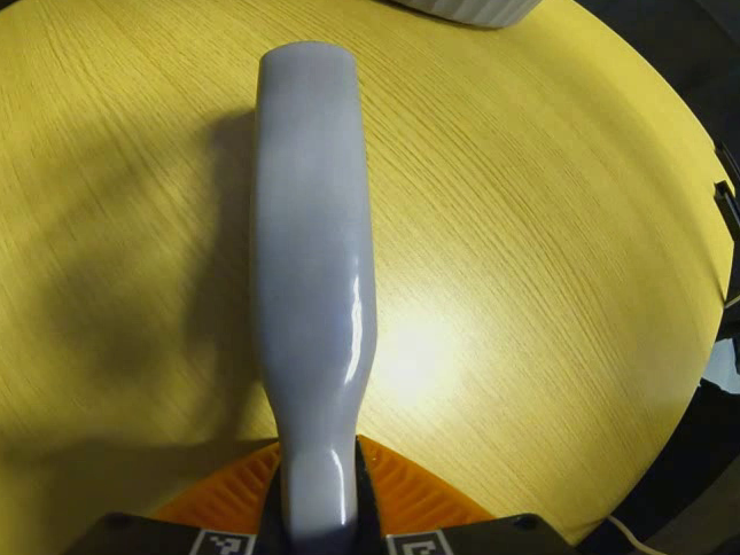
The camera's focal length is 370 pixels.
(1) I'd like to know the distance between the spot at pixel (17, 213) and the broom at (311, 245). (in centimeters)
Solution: Approx. 14.0 centimeters.
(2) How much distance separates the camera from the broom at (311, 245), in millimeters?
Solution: Approx. 94 millimeters.
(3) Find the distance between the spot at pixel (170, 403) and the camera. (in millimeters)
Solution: Approx. 117 millimeters.
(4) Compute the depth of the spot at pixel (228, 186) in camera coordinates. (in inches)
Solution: Approx. 5.4 inches.
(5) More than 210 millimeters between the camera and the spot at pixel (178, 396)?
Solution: No.
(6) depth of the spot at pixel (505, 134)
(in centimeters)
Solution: Approx. 18.8 centimeters.
